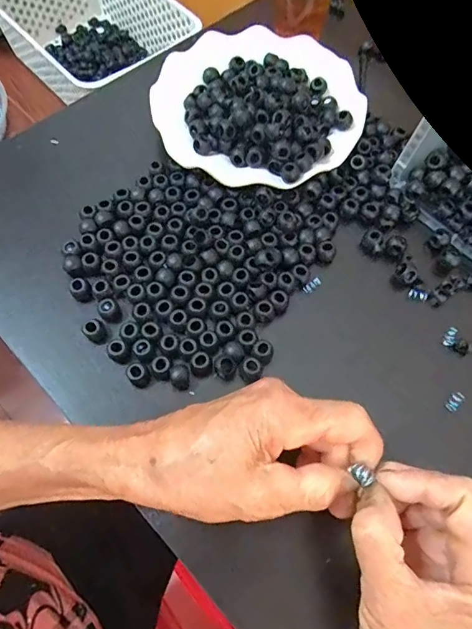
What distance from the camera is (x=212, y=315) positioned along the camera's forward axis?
0.307m

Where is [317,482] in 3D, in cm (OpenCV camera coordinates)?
(4.0, 8.2, 21.1)

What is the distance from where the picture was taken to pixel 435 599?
0.191 meters

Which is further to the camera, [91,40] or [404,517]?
[91,40]

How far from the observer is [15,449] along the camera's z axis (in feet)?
0.783

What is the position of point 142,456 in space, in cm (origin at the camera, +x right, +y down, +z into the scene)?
(-4.6, 6.9, 21.0)

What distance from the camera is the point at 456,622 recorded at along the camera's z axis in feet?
0.613

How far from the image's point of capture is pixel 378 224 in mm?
350

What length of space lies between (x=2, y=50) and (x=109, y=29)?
0.185 meters

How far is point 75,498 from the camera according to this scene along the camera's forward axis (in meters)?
0.244

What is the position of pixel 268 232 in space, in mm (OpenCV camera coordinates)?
(25, -64, 335)

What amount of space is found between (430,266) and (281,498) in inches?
9.53

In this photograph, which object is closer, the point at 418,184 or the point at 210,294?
the point at 210,294

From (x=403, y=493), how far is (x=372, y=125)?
31.1 cm

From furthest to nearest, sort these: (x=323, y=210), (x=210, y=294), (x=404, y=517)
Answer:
(x=323, y=210)
(x=210, y=294)
(x=404, y=517)

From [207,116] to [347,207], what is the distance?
14.1 cm

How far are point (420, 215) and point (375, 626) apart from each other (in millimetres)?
289

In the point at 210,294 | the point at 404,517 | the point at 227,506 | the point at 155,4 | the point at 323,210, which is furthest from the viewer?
the point at 155,4

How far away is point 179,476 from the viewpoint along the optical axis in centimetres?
20.2

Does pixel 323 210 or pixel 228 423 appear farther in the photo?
pixel 323 210

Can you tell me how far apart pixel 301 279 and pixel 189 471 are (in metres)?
0.170

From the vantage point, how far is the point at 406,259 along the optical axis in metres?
0.335

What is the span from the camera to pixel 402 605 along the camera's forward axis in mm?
189
